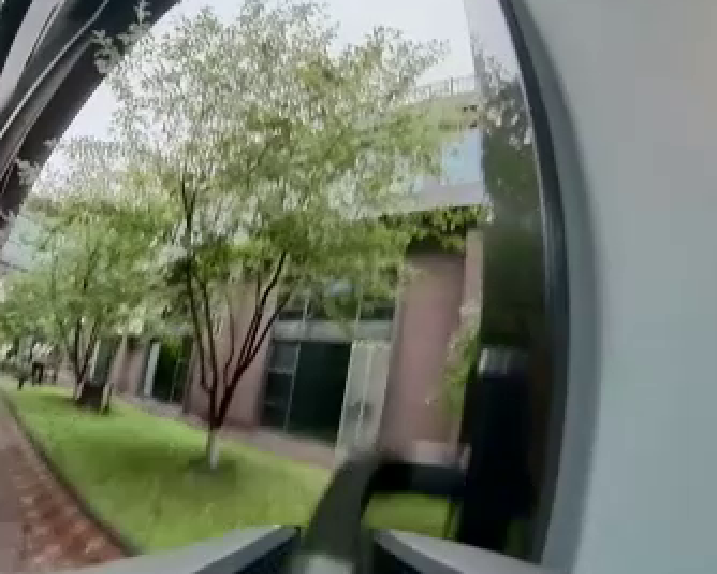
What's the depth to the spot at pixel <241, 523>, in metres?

Depth: 2.09 metres.

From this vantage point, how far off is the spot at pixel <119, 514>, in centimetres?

The camera is 170 centimetres from the spot at pixel <119, 514>.

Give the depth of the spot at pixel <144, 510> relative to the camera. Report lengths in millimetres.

Somewhere near 1880 millimetres.

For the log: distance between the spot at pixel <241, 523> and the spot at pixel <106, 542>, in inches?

Around 43 inches.

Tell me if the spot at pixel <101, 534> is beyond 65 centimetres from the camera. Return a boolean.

true

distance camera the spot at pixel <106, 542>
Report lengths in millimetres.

It's 1312 millimetres away.

